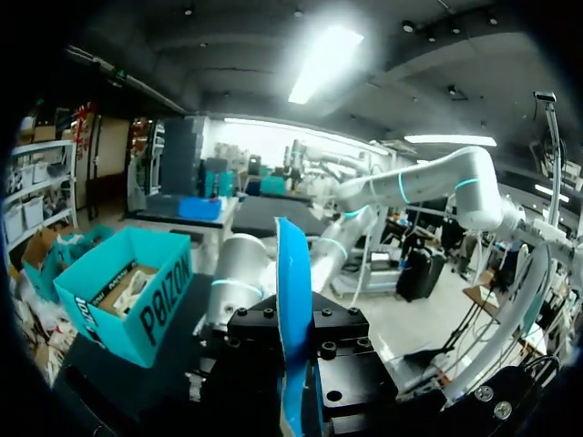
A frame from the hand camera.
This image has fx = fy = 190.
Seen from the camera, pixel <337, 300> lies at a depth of 178.1 cm.
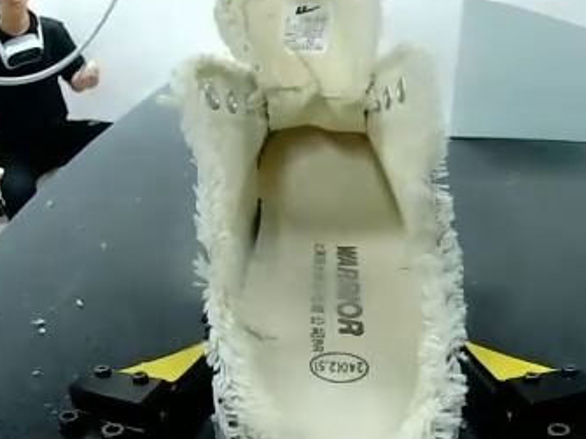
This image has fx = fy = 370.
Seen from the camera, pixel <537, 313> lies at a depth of 13.8 cm.
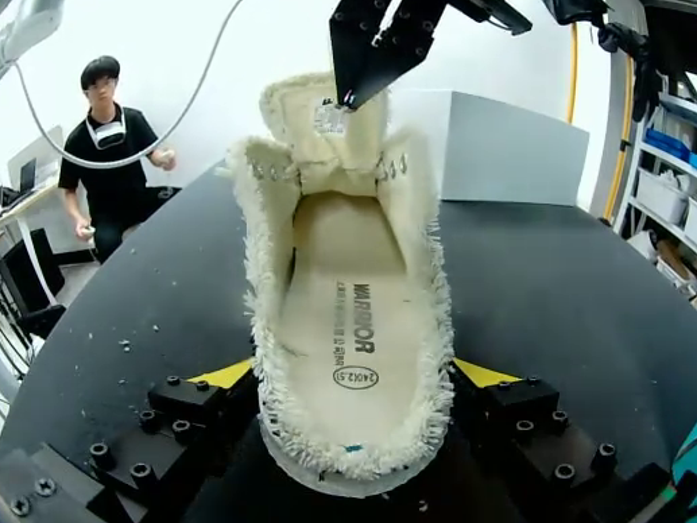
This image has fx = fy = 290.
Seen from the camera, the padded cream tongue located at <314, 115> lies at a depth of 16.2 cm.
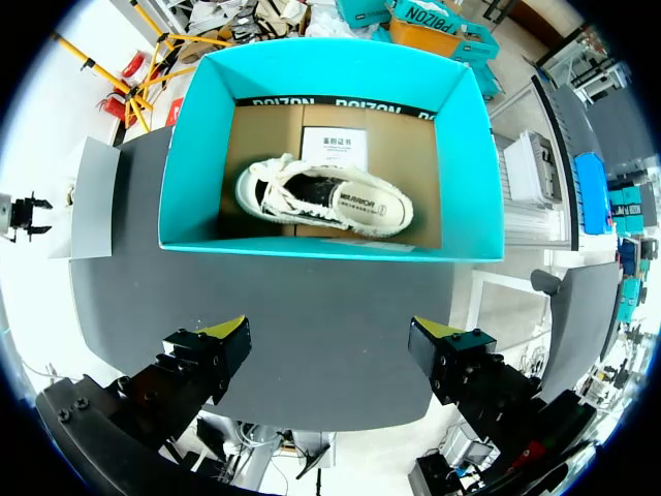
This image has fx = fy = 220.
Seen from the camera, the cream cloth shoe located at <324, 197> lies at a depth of 25.9 cm.
